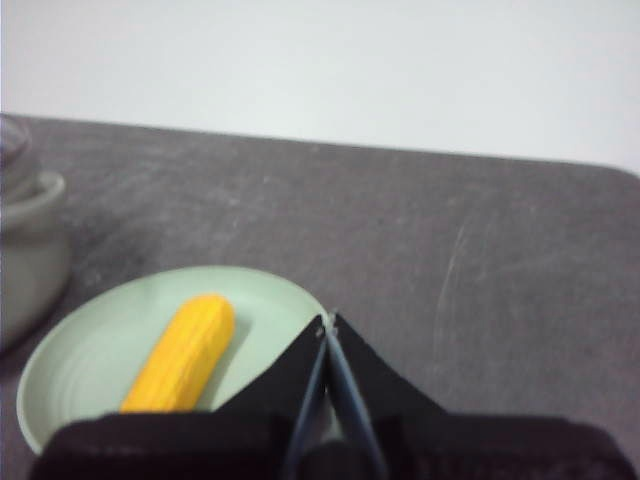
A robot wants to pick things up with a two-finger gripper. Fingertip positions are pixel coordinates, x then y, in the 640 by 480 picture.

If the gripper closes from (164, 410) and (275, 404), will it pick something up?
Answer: No

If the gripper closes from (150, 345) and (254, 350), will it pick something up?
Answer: Yes

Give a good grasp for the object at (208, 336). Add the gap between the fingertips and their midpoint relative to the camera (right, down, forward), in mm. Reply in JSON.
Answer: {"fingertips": [[128, 372], [239, 388]], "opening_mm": 78, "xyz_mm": [-97, 95, 302]}

